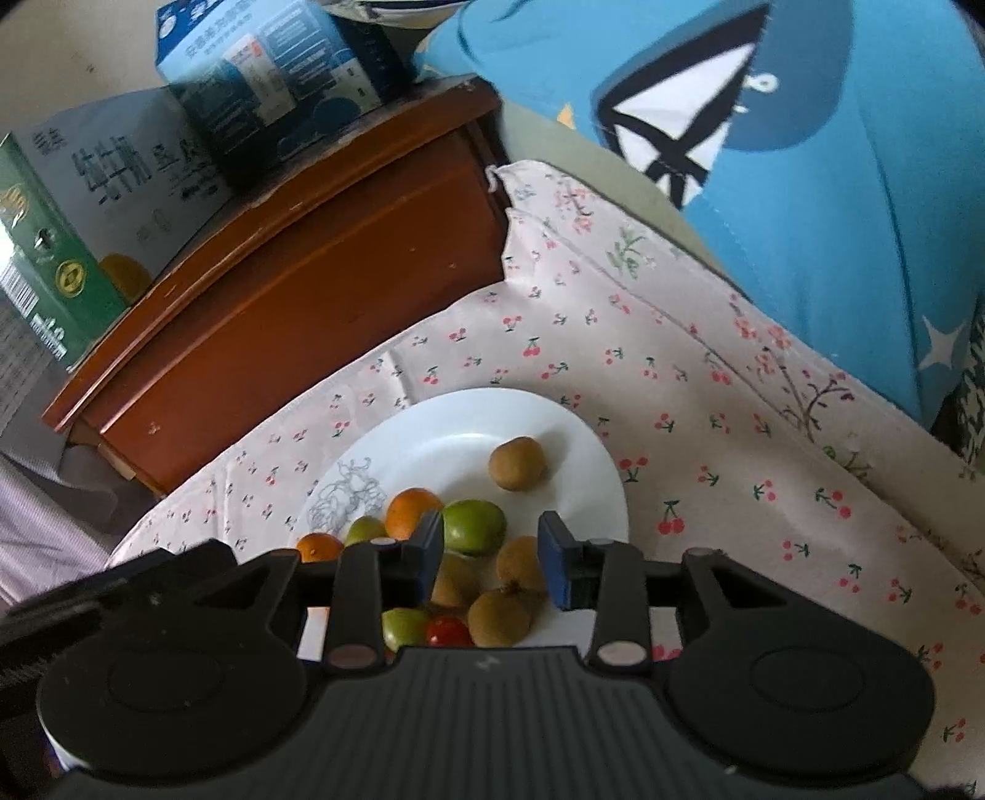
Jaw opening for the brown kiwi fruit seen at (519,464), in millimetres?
30 millimeters
